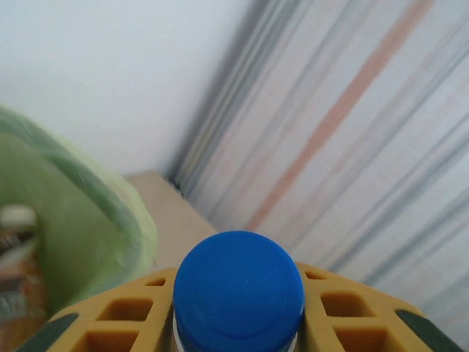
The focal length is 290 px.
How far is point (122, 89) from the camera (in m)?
0.571
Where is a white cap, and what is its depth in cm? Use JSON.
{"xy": [15, 215], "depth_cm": 29.1}
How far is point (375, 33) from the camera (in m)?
0.572
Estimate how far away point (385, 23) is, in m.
0.559
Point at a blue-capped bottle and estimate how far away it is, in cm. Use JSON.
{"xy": [238, 300], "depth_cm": 6.1}
